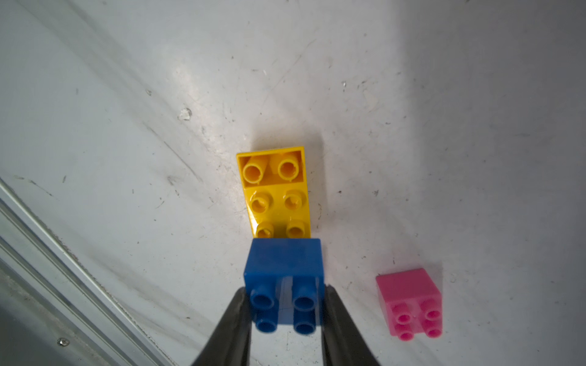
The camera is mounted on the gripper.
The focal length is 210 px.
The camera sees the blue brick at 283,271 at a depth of 8.2 centimeters.
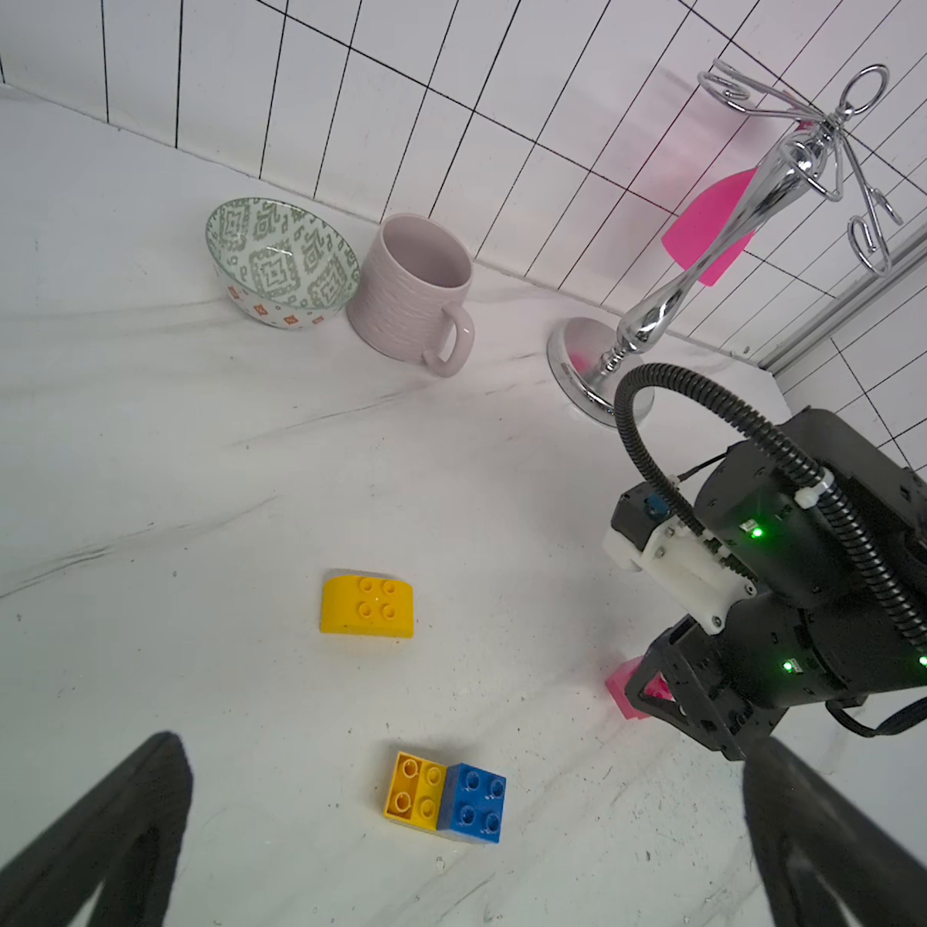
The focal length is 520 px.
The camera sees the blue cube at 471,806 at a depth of 29.2 centimeters.
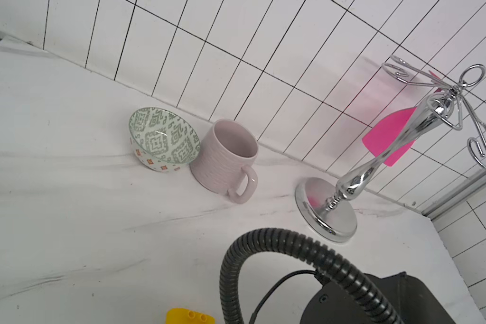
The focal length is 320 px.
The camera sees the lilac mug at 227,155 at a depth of 50.0 centimeters.
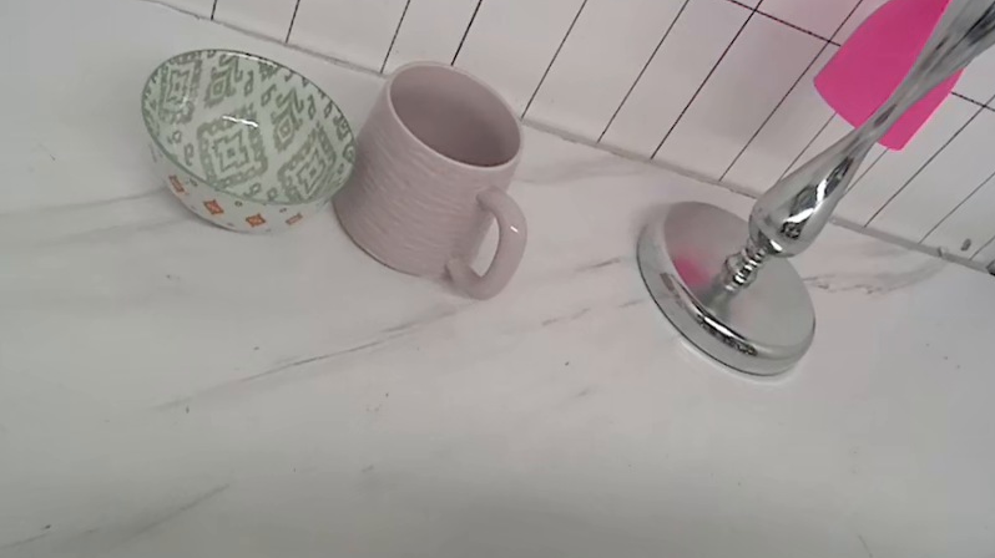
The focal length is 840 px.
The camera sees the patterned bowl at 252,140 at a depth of 48.9 centimeters.
